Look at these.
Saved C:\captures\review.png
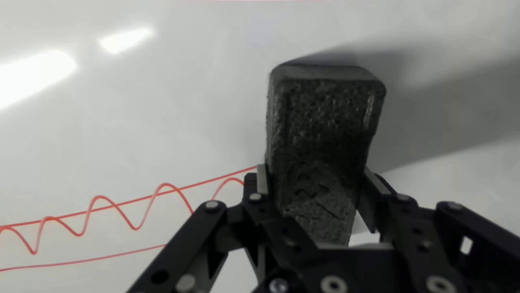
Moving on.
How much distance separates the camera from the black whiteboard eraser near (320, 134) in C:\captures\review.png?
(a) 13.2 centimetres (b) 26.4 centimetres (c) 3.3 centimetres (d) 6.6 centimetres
a
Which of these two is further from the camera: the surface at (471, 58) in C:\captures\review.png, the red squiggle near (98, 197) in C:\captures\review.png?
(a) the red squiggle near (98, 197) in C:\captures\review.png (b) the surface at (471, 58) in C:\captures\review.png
a
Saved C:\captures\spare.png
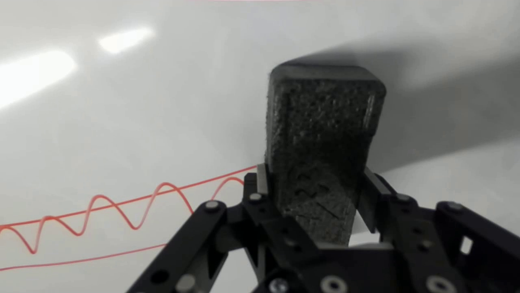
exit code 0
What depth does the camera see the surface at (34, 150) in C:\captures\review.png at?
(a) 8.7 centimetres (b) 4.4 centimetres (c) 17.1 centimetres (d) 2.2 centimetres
c
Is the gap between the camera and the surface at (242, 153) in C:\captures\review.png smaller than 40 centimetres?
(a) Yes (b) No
a
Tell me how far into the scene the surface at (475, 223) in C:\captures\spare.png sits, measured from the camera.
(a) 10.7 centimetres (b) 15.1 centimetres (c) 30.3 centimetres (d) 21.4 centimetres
a
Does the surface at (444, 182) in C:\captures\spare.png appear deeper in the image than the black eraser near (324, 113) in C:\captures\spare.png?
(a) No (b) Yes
b
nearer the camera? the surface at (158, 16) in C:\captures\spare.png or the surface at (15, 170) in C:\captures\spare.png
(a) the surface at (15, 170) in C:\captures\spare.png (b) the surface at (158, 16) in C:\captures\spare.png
b
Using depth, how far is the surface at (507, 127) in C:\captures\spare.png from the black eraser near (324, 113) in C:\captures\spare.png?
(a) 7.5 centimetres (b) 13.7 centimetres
b
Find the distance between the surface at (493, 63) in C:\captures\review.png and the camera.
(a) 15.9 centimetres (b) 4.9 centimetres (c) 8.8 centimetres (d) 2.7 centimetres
a
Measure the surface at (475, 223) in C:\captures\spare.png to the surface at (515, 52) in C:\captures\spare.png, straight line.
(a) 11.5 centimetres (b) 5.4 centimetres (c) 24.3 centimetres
a
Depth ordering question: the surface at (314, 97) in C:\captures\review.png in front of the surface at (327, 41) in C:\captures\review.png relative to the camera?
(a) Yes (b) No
a
